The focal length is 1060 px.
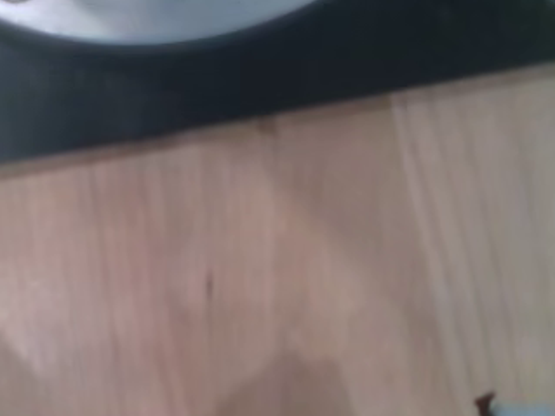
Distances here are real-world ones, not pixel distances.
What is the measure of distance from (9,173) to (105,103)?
20mm

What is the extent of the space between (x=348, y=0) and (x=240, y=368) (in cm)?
6.0

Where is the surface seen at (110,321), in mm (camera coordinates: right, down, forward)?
(-27, 18, 171)

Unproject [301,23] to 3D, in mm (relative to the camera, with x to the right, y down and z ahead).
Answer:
(4, -28, 158)

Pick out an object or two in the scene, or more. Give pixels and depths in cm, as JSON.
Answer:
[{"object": "black base plate", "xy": [202, 73], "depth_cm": 15.9}]

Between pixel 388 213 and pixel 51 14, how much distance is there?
0.06m

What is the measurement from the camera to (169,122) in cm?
16.9

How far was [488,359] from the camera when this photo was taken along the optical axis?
0.571 ft

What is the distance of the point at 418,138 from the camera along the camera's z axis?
0.573 ft

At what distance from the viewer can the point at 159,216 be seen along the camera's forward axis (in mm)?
172

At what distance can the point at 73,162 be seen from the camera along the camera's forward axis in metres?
0.17

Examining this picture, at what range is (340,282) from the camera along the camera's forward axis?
17.3cm

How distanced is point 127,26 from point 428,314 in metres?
0.07

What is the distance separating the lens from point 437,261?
0.17m

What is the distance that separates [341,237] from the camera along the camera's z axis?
173mm
